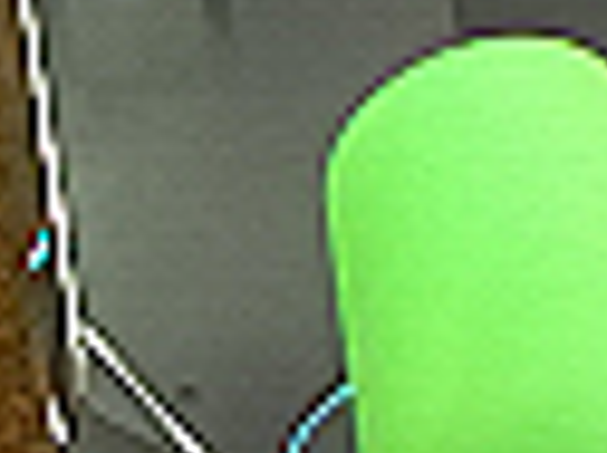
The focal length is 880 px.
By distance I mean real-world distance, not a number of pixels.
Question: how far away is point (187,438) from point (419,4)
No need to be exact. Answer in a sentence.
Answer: The Euclidean distance from point (419,4) to point (187,438) measures 0.25 meters.

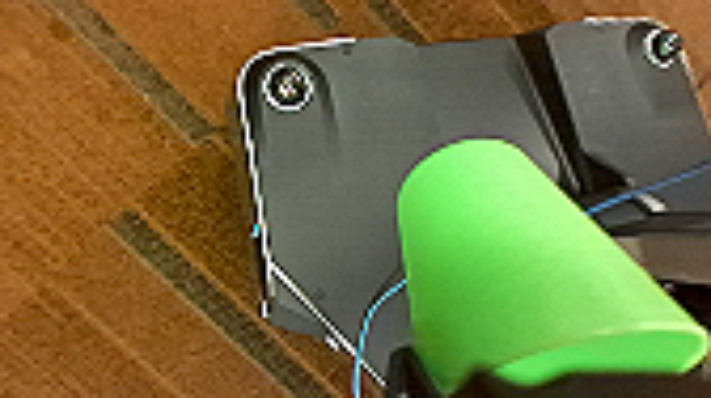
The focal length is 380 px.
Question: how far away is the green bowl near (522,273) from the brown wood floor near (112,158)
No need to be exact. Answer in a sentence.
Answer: The Euclidean distance from the brown wood floor near (112,158) to the green bowl near (522,273) measures 0.72 meters.

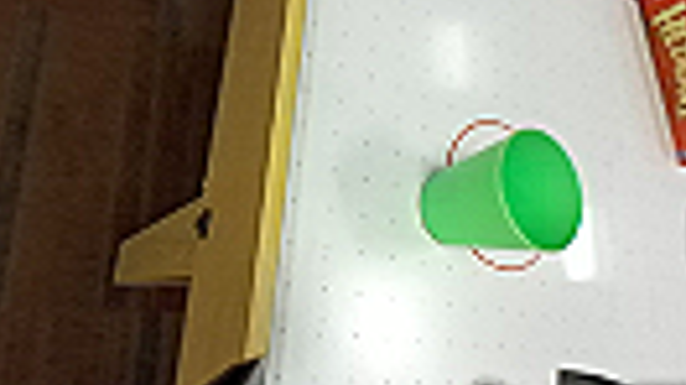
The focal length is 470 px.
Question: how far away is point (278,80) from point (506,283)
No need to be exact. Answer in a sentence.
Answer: The Euclidean distance from point (506,283) to point (278,80) measures 0.24 meters.

